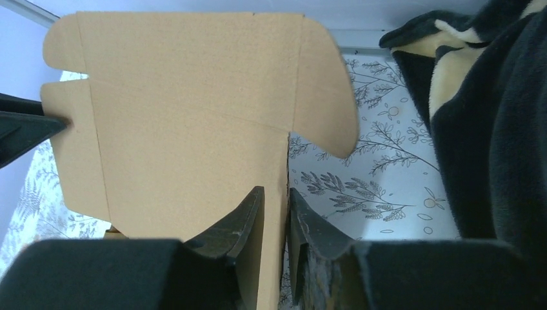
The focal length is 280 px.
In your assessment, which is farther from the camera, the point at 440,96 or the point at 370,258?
the point at 440,96

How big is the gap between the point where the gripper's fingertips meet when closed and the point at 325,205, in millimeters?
145

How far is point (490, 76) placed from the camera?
0.206m

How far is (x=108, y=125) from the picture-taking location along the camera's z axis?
0.860 ft

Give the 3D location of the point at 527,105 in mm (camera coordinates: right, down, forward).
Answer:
(145, -30, 160)

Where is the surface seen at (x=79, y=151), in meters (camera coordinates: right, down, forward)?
(-0.218, -0.008, 0.306)

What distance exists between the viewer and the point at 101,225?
468 millimetres

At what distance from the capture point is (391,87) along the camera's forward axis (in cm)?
27.1

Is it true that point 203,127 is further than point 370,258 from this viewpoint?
Yes

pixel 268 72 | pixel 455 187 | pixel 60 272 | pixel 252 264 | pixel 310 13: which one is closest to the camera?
pixel 60 272

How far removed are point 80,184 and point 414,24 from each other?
0.395m

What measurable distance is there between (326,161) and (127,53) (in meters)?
0.203

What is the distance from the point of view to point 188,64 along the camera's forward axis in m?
0.183

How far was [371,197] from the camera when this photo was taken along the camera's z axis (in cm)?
26.1

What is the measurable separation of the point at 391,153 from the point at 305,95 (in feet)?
0.491

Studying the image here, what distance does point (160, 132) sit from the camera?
0.222 metres

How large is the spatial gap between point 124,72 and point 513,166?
0.283 metres

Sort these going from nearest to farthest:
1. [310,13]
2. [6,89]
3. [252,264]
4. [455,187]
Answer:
[252,264], [455,187], [310,13], [6,89]

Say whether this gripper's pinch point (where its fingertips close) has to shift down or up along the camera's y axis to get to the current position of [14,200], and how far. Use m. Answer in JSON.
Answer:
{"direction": "down", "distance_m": 0.084}

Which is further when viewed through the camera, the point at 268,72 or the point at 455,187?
the point at 455,187

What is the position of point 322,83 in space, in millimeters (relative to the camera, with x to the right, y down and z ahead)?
(24, -38, 141)

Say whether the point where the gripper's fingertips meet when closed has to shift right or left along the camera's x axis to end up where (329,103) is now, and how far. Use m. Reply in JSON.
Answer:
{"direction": "right", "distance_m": 0.028}

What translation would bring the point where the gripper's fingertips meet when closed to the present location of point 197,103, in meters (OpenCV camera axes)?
(-0.052, -0.056, 0.039)

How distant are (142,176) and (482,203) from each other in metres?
0.280

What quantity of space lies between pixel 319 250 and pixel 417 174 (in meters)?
0.214

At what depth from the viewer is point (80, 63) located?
0.255 metres

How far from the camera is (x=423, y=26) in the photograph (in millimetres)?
251
